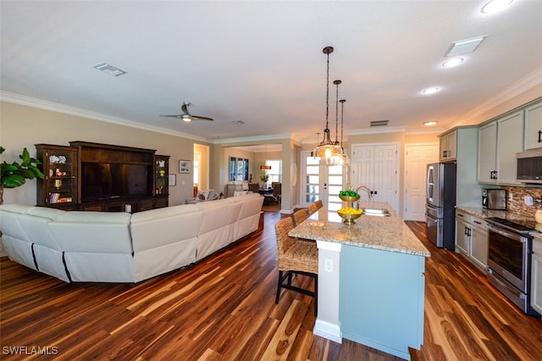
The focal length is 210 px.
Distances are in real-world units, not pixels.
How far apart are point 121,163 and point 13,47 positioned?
10.6 feet

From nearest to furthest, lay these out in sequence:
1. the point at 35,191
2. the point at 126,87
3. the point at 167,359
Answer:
the point at 167,359 → the point at 126,87 → the point at 35,191

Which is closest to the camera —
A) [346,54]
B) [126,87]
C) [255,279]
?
[346,54]

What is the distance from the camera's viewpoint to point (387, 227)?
2258 millimetres

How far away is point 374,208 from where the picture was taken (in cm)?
341

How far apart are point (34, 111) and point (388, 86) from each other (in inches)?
252

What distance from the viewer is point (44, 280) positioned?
9.33 feet

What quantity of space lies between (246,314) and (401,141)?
6167 millimetres

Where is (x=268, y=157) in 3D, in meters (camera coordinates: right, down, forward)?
(-0.17, -1.35, 12.42)

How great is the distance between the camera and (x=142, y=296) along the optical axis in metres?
2.50

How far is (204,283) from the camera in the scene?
9.21 ft

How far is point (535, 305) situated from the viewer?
6.95 ft

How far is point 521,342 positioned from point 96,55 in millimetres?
5130

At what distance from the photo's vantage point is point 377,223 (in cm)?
246

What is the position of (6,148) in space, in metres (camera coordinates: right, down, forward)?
(-4.66, -0.56, 3.79)

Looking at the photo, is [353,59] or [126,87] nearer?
[353,59]

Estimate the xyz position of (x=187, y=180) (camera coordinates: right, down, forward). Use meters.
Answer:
(-2.90, 0.01, 7.47)

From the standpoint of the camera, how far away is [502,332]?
1.96 m

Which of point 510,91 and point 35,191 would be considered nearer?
point 510,91

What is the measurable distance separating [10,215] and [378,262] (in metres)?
4.43

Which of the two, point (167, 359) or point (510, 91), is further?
point (510, 91)

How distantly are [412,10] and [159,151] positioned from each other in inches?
259

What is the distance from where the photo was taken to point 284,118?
529cm
